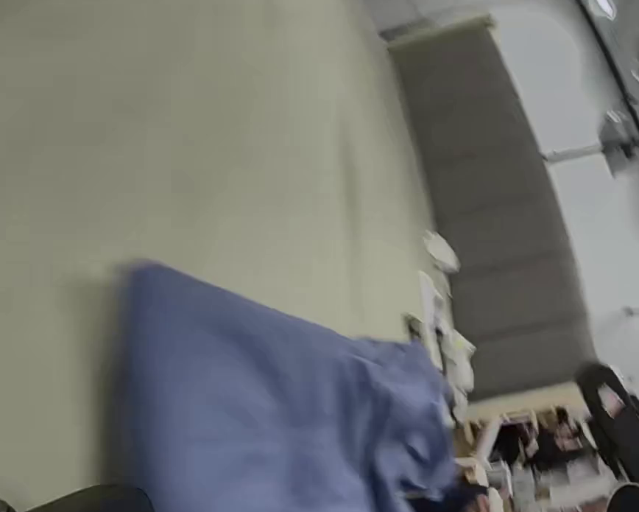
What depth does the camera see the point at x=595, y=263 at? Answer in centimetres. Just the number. 557.2
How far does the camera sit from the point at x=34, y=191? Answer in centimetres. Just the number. 12.2
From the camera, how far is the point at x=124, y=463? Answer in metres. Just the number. 0.124
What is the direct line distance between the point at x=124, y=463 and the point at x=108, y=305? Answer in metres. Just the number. 0.056
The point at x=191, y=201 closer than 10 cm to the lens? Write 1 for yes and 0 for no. 0
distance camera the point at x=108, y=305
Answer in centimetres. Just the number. 14.2
